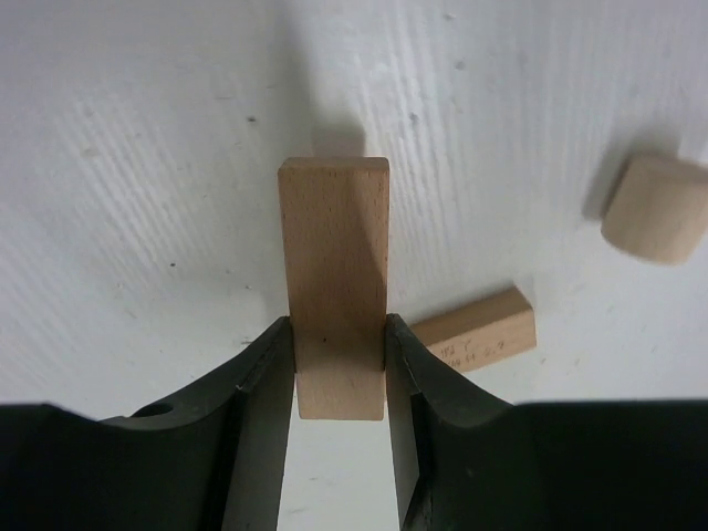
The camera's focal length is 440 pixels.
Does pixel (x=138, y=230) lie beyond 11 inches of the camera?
No

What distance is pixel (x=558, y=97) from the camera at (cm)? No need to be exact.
14 centimeters

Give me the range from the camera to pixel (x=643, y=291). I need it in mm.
198 millimeters

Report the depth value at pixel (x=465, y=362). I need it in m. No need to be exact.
0.18 meters

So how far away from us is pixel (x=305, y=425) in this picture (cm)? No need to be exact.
21 centimeters

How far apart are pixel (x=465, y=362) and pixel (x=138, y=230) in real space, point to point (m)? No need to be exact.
0.13 meters

